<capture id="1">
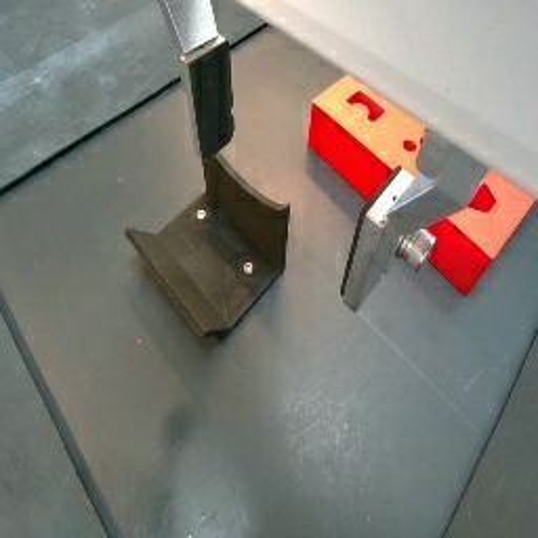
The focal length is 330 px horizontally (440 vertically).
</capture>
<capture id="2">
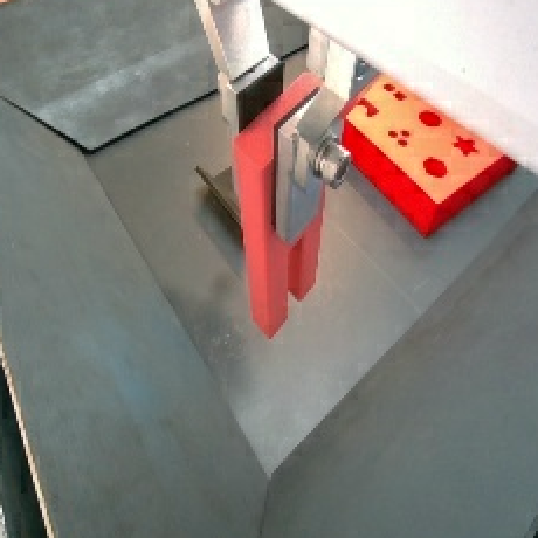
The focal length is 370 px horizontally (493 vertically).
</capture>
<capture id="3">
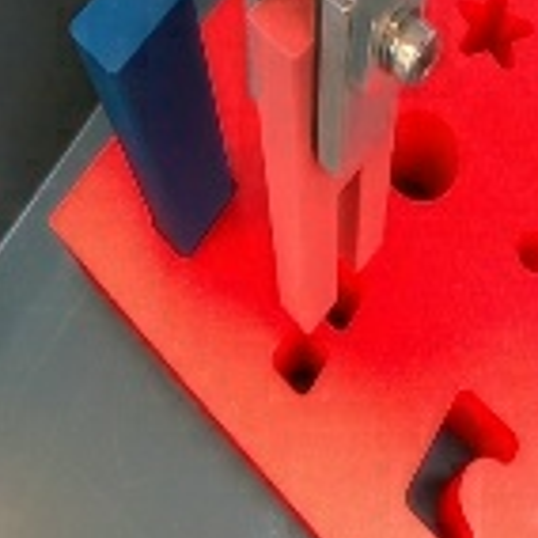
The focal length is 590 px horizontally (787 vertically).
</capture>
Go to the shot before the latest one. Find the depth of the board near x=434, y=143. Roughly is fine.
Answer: Approximately 0.56 m
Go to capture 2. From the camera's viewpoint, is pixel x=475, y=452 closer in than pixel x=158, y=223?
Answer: Yes
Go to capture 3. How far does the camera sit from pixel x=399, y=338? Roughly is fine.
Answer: Approximately 0.24 m
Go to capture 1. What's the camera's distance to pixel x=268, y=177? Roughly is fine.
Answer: Approximately 0.40 m
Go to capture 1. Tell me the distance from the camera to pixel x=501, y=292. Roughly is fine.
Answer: Approximately 0.34 m
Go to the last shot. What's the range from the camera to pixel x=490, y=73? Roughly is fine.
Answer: Approximately 0.27 m
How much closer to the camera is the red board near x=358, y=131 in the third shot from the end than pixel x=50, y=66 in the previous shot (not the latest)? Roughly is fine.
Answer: 0.22 m
